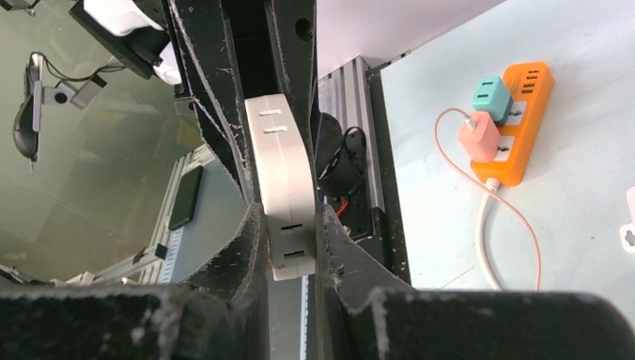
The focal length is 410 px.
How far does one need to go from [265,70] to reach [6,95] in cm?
154.1

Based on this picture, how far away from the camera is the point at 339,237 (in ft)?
0.355

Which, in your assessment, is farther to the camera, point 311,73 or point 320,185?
point 320,185

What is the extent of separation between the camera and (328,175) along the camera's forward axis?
0.565 m

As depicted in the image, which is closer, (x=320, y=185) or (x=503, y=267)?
(x=503, y=267)

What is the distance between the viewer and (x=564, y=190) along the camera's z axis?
1.421ft

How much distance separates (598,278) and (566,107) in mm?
207

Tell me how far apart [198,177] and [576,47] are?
76.2 centimetres

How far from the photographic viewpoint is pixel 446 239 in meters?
0.484

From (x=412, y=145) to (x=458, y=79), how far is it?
0.410 ft

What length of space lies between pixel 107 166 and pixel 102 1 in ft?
4.503

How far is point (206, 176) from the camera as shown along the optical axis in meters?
0.945

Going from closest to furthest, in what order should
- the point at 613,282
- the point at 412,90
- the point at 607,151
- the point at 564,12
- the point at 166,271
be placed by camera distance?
the point at 613,282 < the point at 607,151 < the point at 564,12 < the point at 412,90 < the point at 166,271

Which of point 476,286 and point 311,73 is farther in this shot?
point 476,286

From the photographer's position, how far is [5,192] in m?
1.458

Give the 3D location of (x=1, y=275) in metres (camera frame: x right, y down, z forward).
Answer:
(-0.715, 0.217, 0.875)

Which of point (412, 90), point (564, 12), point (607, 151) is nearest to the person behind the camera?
point (607, 151)

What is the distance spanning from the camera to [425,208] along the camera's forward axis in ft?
1.726

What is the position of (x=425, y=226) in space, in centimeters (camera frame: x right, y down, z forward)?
(13.4, 5.8, 51.1)

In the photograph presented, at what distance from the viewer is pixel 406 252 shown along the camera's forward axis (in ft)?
1.700

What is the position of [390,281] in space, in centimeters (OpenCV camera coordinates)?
(1.4, 2.0, 8.0)

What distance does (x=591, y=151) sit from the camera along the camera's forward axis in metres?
0.436

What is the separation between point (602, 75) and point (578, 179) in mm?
139
